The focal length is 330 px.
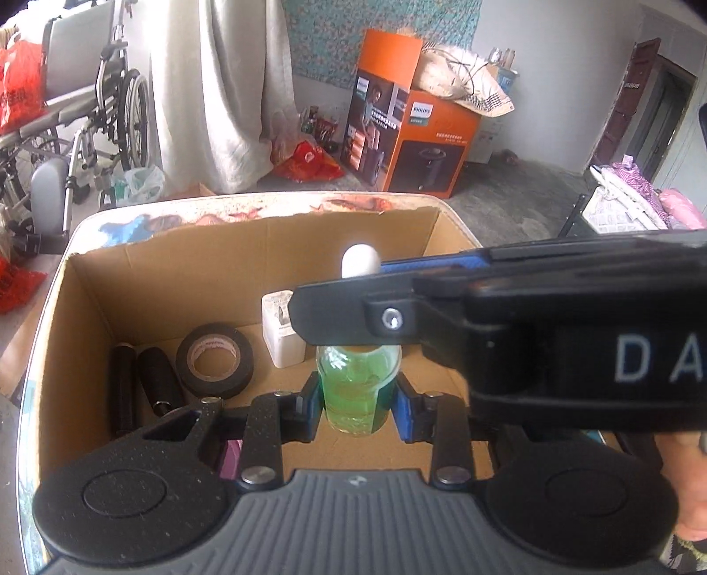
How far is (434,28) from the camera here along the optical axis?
1.461 m

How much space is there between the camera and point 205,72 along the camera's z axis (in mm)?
798

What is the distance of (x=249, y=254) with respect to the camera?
0.780 ft

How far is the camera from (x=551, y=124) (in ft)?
7.459

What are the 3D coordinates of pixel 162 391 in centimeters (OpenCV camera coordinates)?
(-14.7, 7.0, 21.4)

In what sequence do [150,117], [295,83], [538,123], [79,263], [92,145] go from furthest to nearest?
[538,123], [295,83], [150,117], [92,145], [79,263]

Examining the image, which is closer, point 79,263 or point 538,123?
point 79,263

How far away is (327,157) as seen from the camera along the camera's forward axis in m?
1.461

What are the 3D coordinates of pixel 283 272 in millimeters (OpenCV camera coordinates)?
(-58, -23, 263)

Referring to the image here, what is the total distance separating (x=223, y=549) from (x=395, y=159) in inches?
55.13

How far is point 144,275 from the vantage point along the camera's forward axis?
208mm

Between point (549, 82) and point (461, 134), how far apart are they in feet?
5.505

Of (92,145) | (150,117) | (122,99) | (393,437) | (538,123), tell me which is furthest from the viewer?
(538,123)

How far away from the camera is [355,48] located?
1454 mm

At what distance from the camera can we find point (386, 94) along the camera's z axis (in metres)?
1.170

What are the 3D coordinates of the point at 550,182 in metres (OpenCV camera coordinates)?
(1.684, -1.015, 2.332)

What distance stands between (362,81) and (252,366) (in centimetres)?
148.4

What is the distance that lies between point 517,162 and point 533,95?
2.089 feet

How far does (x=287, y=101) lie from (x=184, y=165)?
18.97 inches

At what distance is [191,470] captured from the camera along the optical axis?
0.057 metres

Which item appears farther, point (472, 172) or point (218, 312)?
point (472, 172)

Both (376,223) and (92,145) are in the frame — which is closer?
(376,223)

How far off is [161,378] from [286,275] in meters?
0.133
